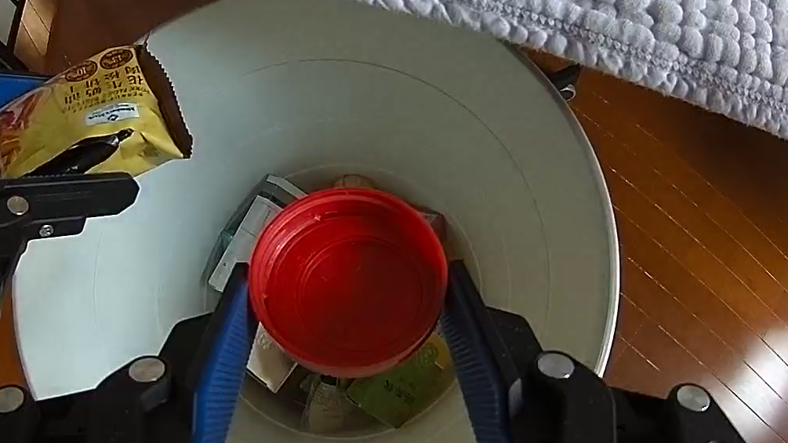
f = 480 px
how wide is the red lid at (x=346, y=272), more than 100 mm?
no

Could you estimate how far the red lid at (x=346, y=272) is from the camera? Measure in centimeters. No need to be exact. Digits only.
12

